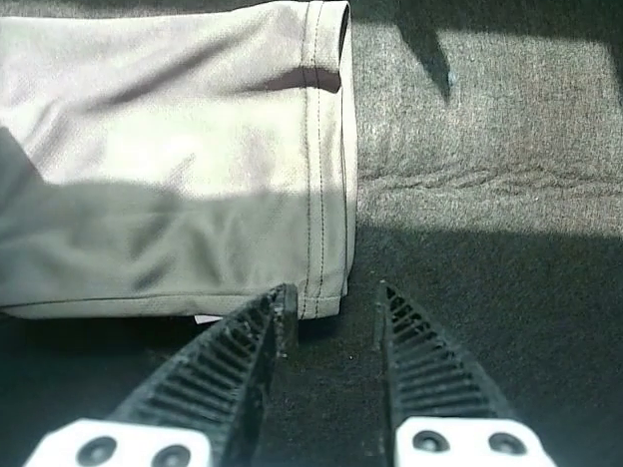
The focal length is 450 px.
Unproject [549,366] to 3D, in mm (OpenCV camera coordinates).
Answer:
(130, 73, 250)

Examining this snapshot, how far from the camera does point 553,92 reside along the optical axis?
0.27 meters

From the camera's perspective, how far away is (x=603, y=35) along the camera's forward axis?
0.28 m

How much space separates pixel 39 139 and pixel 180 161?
0.239ft

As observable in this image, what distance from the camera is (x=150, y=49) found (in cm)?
25.2

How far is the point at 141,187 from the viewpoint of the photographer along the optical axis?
9.31 inches

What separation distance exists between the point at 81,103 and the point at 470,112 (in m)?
0.22

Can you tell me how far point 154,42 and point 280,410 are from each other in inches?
8.32

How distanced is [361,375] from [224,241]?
0.334 feet

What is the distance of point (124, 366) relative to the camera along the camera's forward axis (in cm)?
23.4

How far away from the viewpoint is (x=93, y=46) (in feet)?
0.81

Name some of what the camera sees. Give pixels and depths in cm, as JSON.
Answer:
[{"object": "beige shirt", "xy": [194, 183], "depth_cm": 24.0}]

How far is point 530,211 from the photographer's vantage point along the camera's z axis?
0.26 m

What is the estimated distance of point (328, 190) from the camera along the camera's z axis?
242 mm

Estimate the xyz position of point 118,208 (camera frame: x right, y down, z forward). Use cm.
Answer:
(-10.0, -1.3, 23.5)
